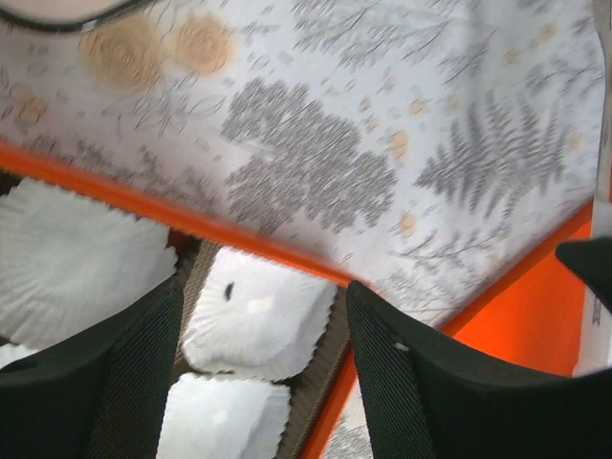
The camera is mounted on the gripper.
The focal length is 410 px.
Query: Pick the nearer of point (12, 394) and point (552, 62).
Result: point (12, 394)
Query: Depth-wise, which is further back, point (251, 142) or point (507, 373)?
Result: point (251, 142)
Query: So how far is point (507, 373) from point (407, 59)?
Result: approx. 24.3 cm
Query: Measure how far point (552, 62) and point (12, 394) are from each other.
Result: approx. 39.0 cm
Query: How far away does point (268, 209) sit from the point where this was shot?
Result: approx. 25.2 cm
